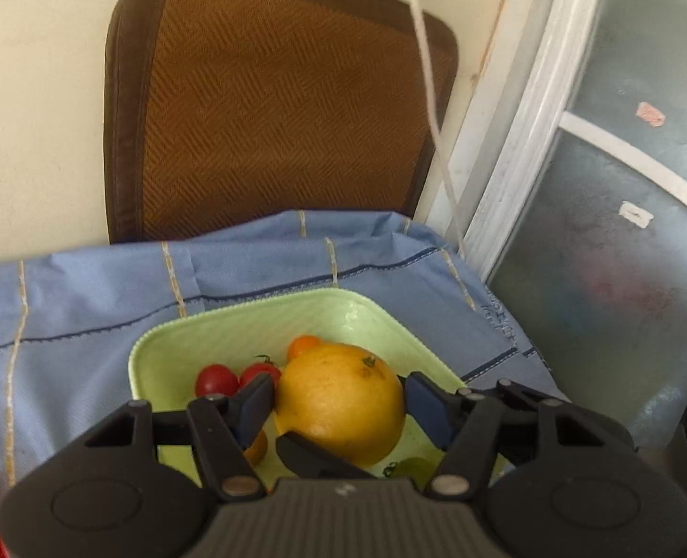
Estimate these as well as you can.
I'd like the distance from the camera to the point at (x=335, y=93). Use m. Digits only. 0.318
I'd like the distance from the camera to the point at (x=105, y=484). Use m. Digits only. 0.049
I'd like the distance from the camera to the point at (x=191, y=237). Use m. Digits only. 0.333
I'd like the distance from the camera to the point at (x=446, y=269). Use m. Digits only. 0.408
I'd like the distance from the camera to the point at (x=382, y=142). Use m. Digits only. 0.389
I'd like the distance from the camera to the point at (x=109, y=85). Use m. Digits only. 0.203
